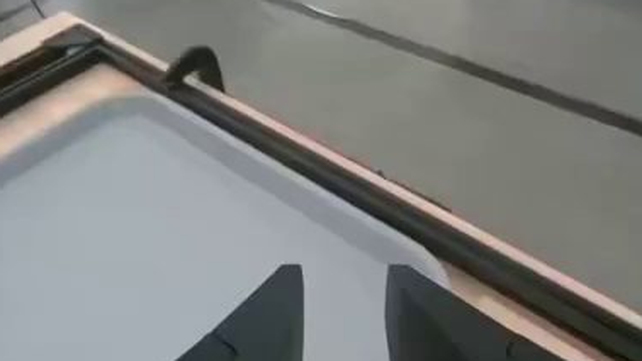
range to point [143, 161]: 54.9 cm.
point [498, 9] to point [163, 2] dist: 155.2 cm.
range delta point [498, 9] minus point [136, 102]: 174.5 cm.
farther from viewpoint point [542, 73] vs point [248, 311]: Point [542, 73].
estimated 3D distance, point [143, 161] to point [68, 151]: 9.2 cm.
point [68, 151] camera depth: 57.0 cm.
